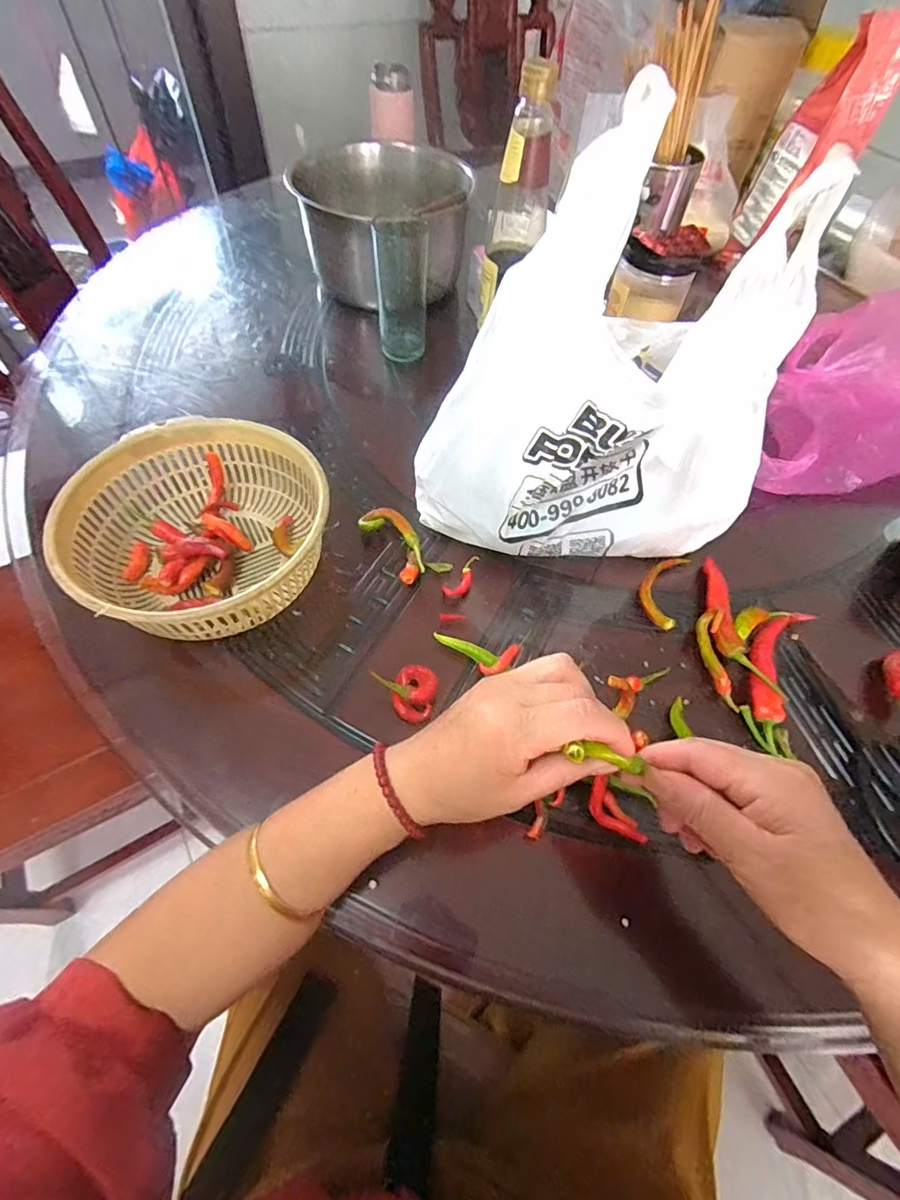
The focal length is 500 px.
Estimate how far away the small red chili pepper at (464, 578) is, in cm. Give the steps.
Opposite edges: (479, 559), (443, 596)
Real span ≈ 4.3 cm
Span in pixels = √((479 - 443)² + (596 - 559)²) = 52 px
Depth = focal length × real span / span in pixels = 500 × 4.3 / 52 = 41.3 cm
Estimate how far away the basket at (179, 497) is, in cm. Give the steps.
Opposite edges: (42, 528), (325, 528)
Real span ≈ 22.8 cm
Span in pixels = 325 - 42 = 283 px
Depth = focal length × real span / span in pixels = 500 × 22.8 / 283 = 40.3 cm
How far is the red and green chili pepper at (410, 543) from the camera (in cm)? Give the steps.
Opposite edges: (372, 509), (422, 574)
Real span ≈ 7.3 cm
Span in pixels = √((422 - 372)² + (574 - 509)²) = 82 px
Depth = focal length × real span / span in pixels = 500 × 7.3 / 82 = 44.5 cm
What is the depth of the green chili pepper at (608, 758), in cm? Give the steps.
Opposite edges: (562, 749), (645, 767)
Real span ≈ 4.1 cm
Span in pixels = √((645 - 562)² + (767 - 749)²) = 85 px
Depth = focal length × real span / span in pixels = 500 × 4.1 / 85 = 24.1 cm
